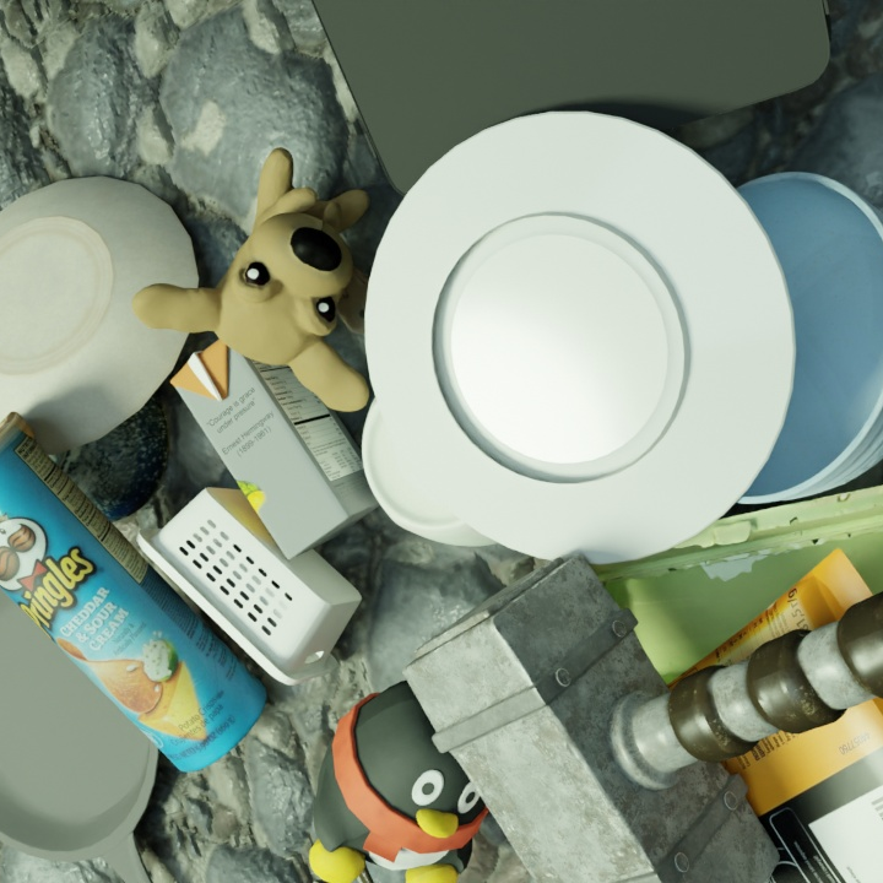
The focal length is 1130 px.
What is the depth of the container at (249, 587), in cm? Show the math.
Edge pixels: (174, 516), (334, 665)
True size ≈ 12.9 cm
Apparent size = √((334 - 174)² + (665 - 516)²) = 219 px
Distance = focal length · true size / apparent size = 1130 · 12.9 / 219 = 66.6 cm
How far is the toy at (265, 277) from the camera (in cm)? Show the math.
Edge pixels: (134, 297), (369, 403)
True size ≈ 13.9 cm
Apparent size = √((369 - 134)² + (403 - 297)²) = 258 px
Distance = focal length · true size / apparent size = 1130 · 13.9 / 258 = 60.9 cm
